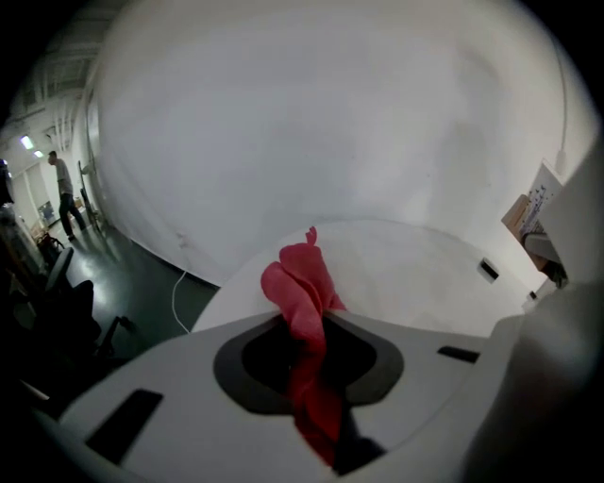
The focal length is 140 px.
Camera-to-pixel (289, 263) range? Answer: 10.8 cm.
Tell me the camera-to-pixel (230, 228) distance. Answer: It's about 53.2 cm away.
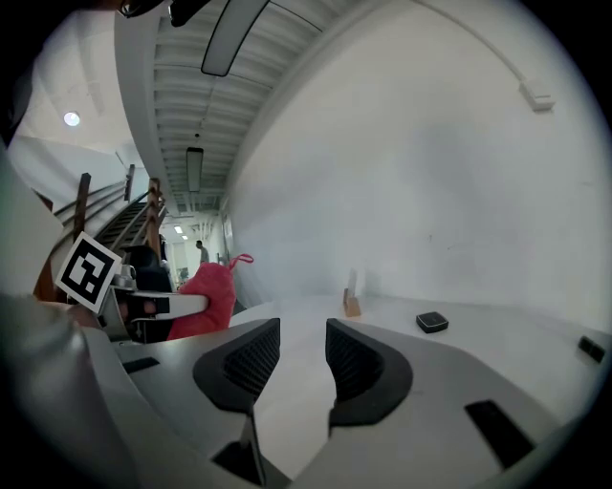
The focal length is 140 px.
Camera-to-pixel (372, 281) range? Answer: 53.4 cm.
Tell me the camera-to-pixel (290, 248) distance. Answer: It's about 98.4 cm away.
